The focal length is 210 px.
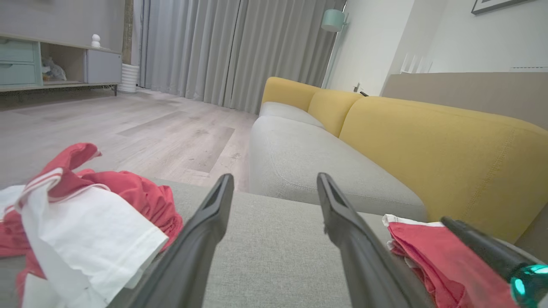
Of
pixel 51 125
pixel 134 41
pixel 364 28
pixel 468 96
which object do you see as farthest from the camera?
pixel 134 41

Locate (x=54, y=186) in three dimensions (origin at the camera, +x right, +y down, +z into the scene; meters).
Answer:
(-0.192, 0.020, 0.173)

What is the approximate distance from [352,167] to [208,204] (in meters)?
0.754

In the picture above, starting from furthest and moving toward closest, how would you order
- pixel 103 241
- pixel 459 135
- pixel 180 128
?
pixel 180 128, pixel 459 135, pixel 103 241

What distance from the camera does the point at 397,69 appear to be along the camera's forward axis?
1705mm

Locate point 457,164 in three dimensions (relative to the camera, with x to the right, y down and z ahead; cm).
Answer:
(60.6, 0.5, 67.3)

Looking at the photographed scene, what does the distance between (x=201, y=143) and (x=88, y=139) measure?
706 mm

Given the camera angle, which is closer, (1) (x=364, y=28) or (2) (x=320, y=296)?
(2) (x=320, y=296)

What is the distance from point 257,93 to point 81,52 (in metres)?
2.262

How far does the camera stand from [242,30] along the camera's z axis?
317.8 cm

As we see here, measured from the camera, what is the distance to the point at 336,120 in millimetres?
1761

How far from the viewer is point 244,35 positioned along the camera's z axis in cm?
320.5

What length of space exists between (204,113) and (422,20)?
239.6cm

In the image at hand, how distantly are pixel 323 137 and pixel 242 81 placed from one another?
2.708 m

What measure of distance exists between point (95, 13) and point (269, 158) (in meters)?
2.947

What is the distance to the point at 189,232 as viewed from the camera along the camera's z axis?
7.0cm

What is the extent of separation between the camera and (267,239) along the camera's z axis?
0.287m

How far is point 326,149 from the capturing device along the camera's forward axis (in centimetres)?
90.2

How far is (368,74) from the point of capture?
2.036m

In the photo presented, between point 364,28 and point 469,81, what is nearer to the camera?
point 469,81

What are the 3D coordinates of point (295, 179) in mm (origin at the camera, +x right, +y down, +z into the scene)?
(62, 46, 619)

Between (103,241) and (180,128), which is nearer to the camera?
(103,241)

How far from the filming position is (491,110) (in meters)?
0.879
